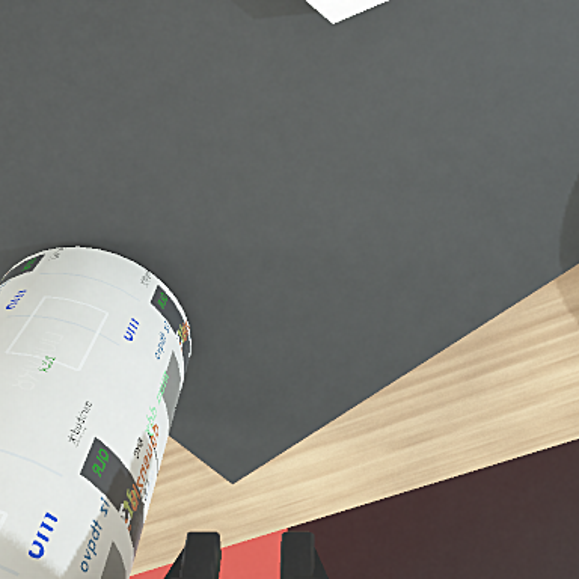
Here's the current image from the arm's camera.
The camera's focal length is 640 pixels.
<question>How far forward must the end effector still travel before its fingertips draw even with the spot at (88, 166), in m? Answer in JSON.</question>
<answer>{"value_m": 0.097}</answer>
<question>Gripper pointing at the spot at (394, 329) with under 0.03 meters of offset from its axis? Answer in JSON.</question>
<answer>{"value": false}</answer>
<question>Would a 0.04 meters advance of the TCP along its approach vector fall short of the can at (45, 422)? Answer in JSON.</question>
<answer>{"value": false}</answer>
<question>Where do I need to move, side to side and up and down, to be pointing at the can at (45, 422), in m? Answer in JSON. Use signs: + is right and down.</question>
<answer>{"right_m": -0.044, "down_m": -0.013}</answer>
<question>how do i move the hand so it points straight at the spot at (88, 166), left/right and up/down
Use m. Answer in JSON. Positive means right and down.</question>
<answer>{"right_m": -0.053, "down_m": -0.043}</answer>
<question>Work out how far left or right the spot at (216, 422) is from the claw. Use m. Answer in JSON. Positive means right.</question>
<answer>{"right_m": -0.022}</answer>
